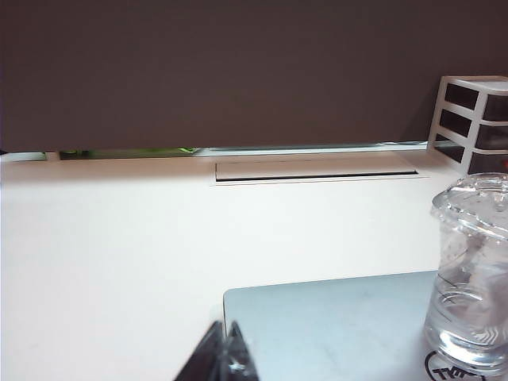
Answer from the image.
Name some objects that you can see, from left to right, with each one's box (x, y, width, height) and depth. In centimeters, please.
clear plastic cup: [425, 173, 83, 202], 25.0 cm
white plastic drawer unit: [428, 76, 80, 99], 63.3 cm

